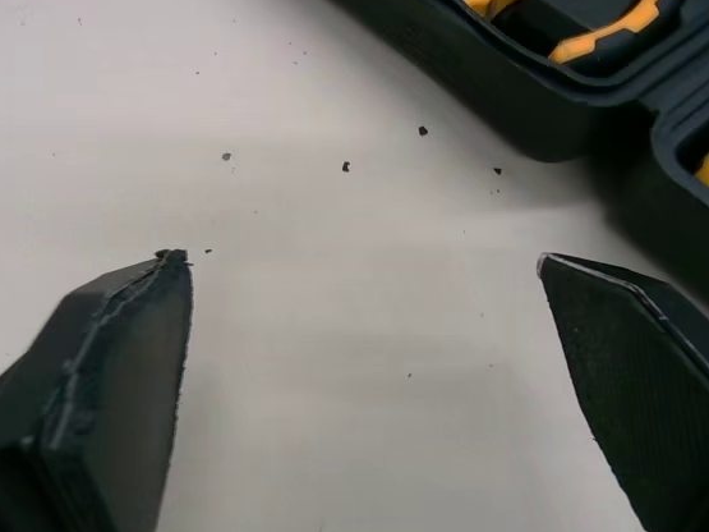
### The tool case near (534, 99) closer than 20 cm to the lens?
Yes.

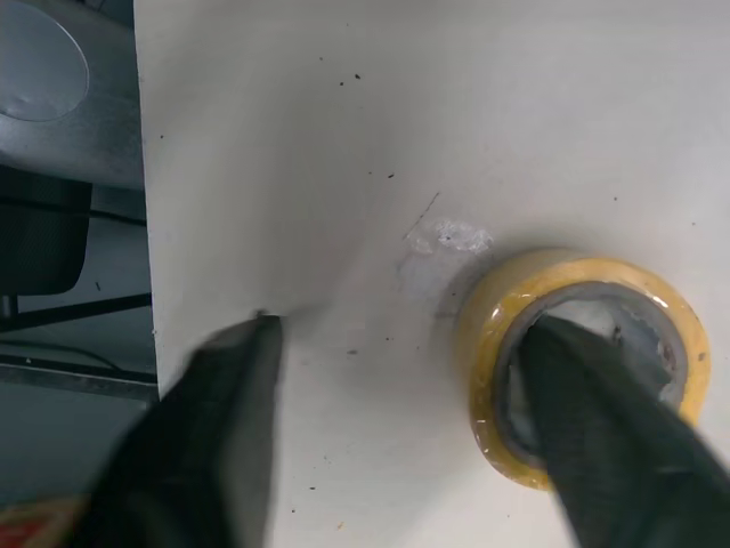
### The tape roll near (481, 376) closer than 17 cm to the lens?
Yes.

